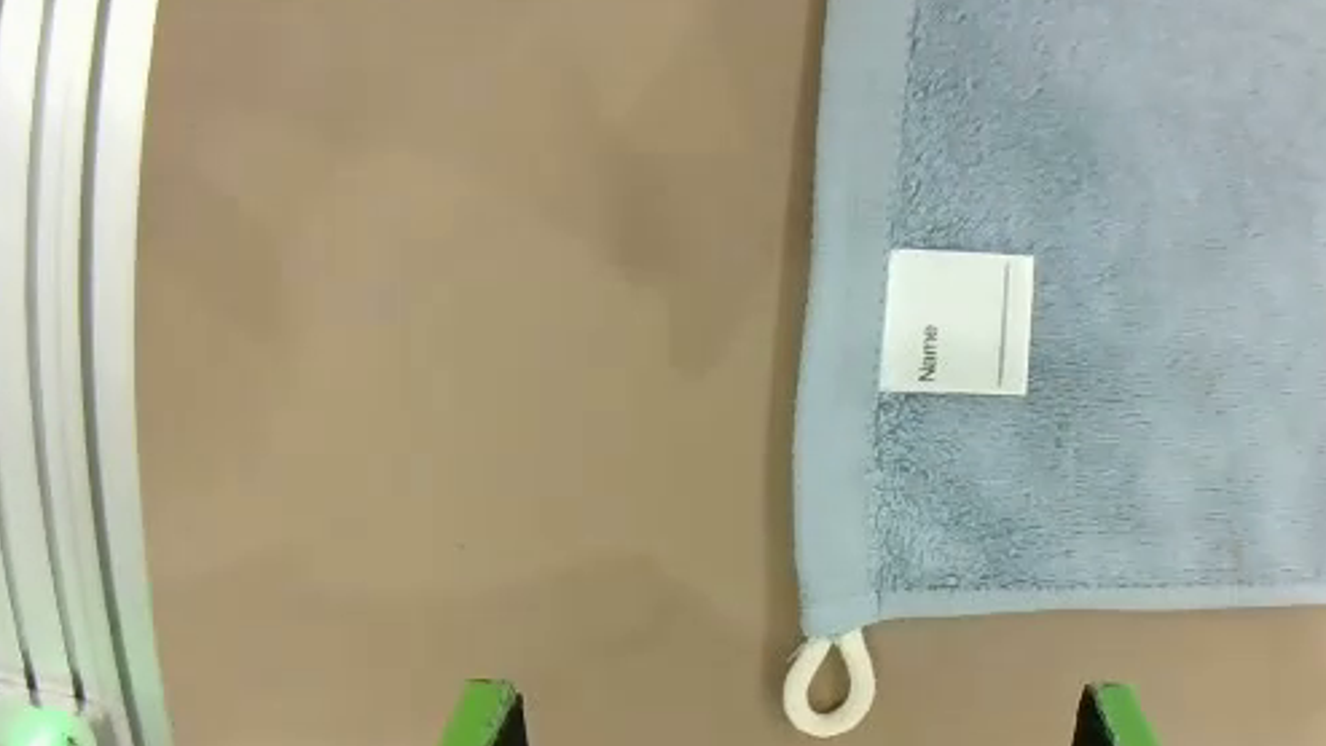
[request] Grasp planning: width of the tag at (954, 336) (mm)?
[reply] Around 33mm
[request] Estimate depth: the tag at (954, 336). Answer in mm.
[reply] Around 213mm
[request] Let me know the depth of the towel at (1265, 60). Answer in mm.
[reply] Around 206mm
